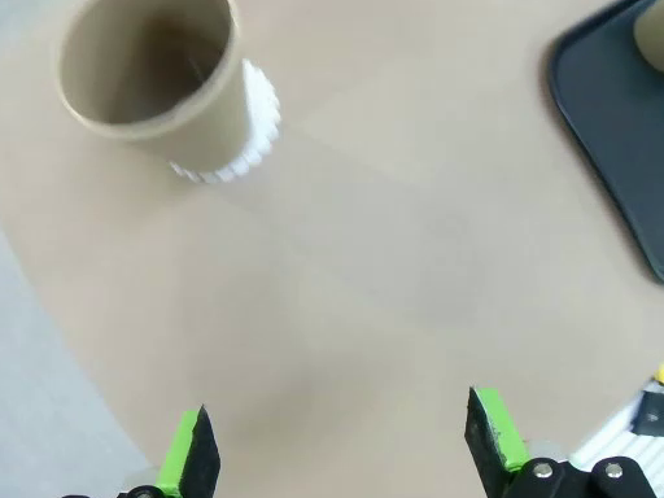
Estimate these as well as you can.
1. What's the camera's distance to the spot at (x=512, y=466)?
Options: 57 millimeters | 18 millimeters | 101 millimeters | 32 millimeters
101 millimeters
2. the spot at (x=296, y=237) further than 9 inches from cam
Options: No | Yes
Yes
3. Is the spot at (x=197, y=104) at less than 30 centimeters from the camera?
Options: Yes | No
Yes
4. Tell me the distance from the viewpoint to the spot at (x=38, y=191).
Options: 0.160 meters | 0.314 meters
0.314 meters
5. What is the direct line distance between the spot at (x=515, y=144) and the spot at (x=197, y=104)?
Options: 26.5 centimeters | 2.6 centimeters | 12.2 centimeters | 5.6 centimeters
26.5 centimeters
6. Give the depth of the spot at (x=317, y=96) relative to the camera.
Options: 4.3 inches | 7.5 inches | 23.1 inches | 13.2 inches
13.2 inches
